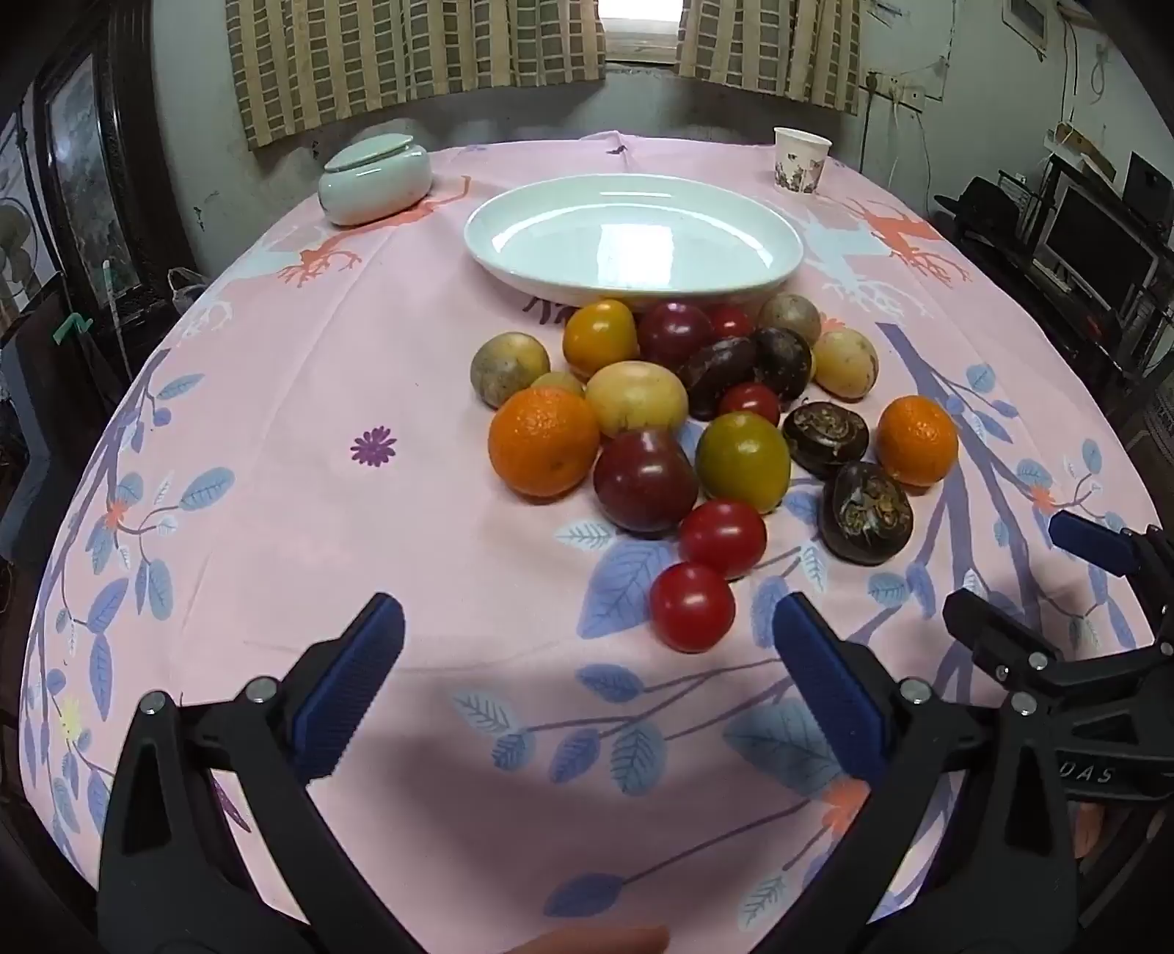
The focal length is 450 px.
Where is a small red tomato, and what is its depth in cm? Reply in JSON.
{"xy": [690, 601], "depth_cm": 13.9}
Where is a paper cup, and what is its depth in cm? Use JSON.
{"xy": [800, 153], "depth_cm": 38.4}
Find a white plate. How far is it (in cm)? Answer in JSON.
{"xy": [577, 240], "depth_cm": 32.8}
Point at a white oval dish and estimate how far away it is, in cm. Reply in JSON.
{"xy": [376, 177], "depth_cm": 36.9}
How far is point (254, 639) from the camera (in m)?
0.144
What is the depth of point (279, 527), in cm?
17.9
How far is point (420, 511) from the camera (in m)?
0.187
